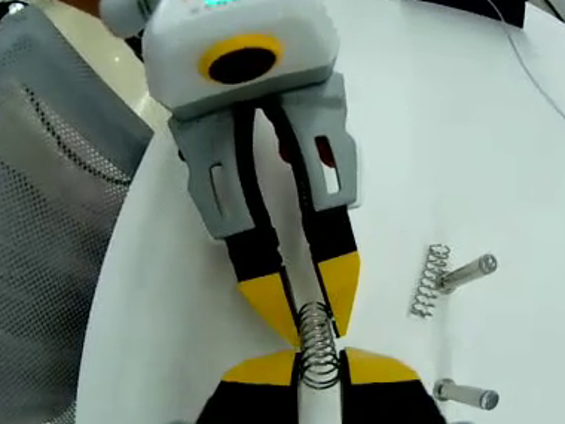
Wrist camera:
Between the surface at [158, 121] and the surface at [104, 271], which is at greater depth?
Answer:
surface at [158, 121]
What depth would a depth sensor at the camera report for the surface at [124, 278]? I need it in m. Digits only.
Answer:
0.204
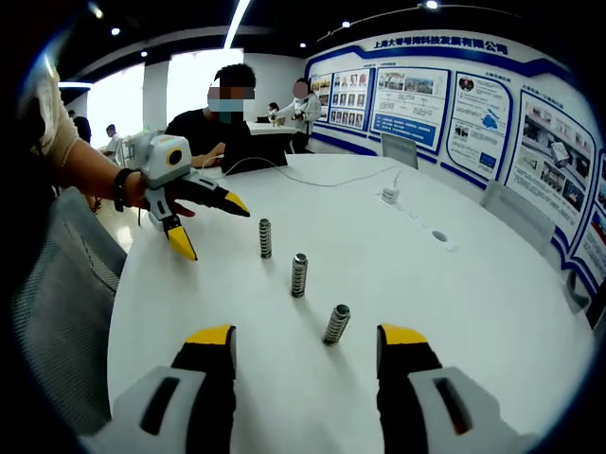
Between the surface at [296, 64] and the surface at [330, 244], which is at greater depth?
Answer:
surface at [296, 64]
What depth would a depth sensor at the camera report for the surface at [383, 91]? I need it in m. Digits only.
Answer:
2.085
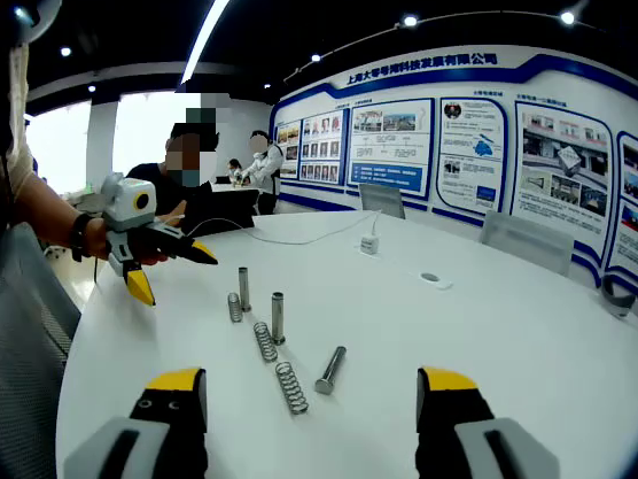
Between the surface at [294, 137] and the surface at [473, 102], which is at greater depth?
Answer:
surface at [294, 137]
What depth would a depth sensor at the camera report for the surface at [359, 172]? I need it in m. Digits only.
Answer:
2.862
